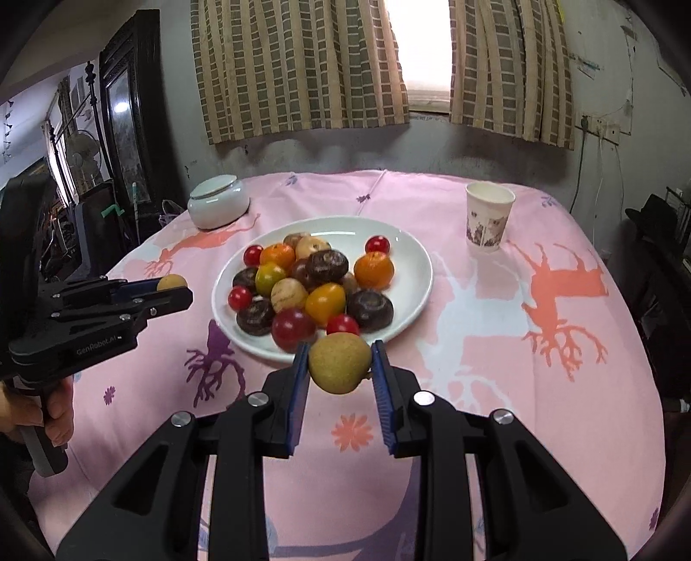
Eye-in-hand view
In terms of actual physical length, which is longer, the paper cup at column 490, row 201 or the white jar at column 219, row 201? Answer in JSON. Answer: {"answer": "white jar"}
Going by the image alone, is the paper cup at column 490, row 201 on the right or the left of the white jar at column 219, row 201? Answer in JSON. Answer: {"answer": "right"}
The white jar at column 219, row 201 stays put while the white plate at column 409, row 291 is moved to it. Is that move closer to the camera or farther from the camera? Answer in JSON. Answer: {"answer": "farther"}
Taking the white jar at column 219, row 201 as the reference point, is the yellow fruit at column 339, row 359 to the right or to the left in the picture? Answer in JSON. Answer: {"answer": "right"}
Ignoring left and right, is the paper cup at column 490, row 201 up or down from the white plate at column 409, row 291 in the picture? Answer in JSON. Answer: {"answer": "up"}
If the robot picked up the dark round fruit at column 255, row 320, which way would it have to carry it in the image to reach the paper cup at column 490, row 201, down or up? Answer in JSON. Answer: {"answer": "up"}
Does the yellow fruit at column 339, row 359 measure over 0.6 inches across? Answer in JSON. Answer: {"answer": true}
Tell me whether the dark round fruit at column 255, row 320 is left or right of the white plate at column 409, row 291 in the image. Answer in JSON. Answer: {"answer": "left"}
